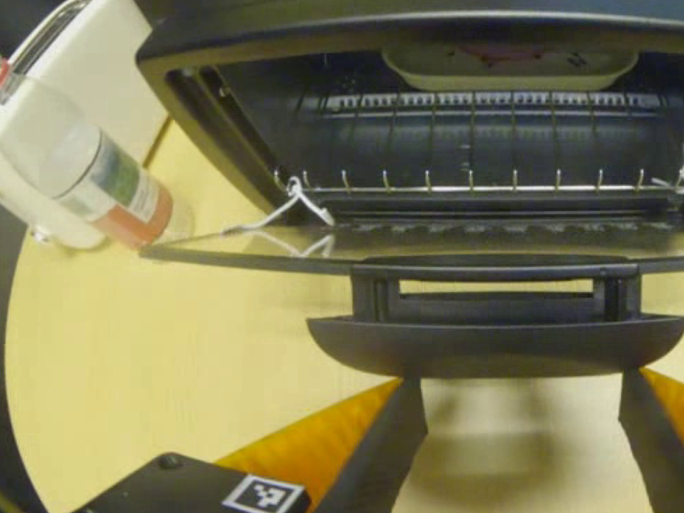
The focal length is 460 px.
- How far is the wooden table at pixel (175, 373) from me, looking through this camera? Report lengths in cm. Digits only.
= 30.9
- Please report the distance between the lens and the door handle at pixel (495, 340). Report lengths in cm. Digits only.
= 11.2
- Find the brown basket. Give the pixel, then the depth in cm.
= no brown basket in view
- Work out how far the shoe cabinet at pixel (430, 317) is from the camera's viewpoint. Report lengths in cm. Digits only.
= shoe cabinet not found
- At which pixel can you see the electric oven, and how far away, in cm?
= (525, 24), 10.5 cm
- How much farther from the camera is the surface at (431, 371) than the surface at (677, 434)? Report lengths in cm. Digits only.
= 4.1
